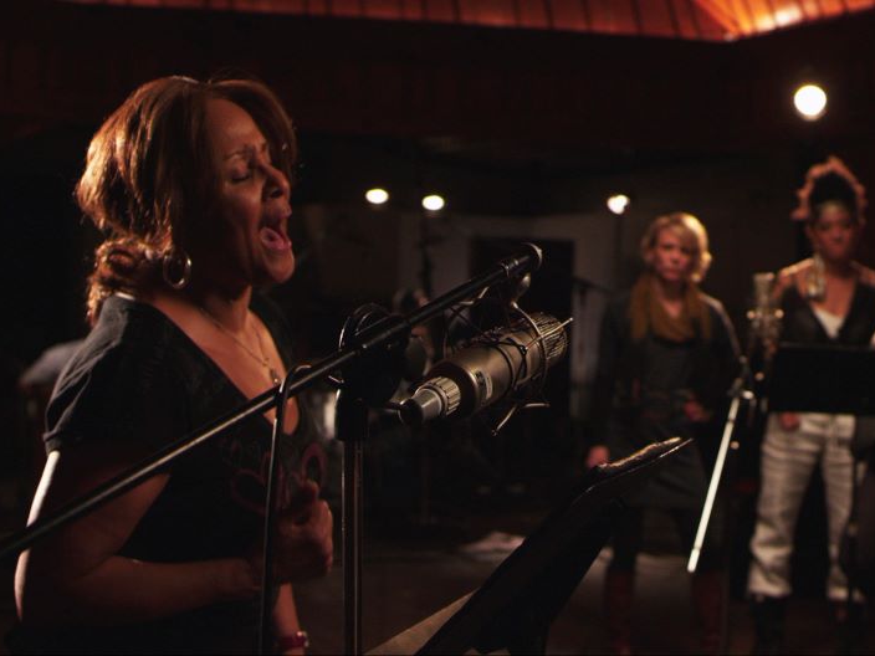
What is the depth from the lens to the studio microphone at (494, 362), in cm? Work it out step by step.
Edges: (413, 425), (569, 320)
True size parallel to the image plane ≈ 20.3 cm
Size in pixels = √((569 − 413)² + (425 − 320)²) = 188 px
Focal length ≈ 1190 px
Depth = focal length × true size ÷ size in pixels = 1190 × 20.3 ÷ 188 = 128.5 cm
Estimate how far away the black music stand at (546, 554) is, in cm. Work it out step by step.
Edges: (418, 655), (688, 439)
True size parallel to the image plane ≈ 36.5 cm
Size in pixels = √((688 − 418)² + (655 − 439)²) = 346 px
Depth = focal length × true size ÷ size in pixels = 1190 × 36.5 ÷ 346 = 125.5 cm
